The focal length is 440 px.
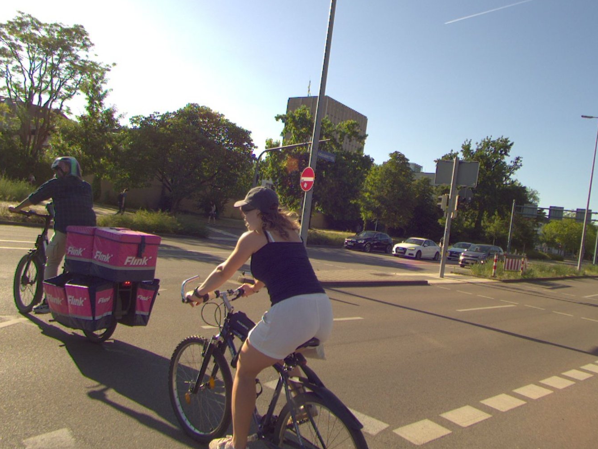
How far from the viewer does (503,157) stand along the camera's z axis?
7023 cm

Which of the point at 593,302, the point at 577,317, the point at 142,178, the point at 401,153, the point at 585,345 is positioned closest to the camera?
the point at 585,345

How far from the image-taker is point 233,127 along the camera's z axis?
30745 millimetres

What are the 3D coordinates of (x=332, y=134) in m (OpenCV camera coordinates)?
(3.48, -8.94, 45.54)

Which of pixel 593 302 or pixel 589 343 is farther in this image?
pixel 593 302

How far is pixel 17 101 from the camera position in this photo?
50.4 metres

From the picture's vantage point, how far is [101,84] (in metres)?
20.7

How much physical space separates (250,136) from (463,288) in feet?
65.6

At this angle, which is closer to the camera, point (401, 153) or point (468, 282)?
point (468, 282)

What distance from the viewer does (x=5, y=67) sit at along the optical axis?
152 ft

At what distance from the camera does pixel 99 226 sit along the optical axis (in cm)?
493

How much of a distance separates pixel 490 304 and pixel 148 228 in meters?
16.8

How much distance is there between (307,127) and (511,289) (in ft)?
94.0

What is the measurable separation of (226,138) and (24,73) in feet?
94.3

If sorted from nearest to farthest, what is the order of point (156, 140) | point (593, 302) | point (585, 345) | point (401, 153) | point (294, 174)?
1. point (585, 345)
2. point (593, 302)
3. point (156, 140)
4. point (294, 174)
5. point (401, 153)

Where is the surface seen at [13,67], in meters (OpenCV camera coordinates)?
(-28.26, -15.02, 46.19)

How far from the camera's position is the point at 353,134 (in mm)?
44910

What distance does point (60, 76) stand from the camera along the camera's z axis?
4477 centimetres

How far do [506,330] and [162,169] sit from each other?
27.2 meters

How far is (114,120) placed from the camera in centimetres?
2085

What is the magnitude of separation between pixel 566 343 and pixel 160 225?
19.4 metres

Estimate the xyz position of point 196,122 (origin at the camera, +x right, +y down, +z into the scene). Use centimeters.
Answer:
(-702, -680, 3121)

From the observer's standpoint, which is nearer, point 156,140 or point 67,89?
point 156,140
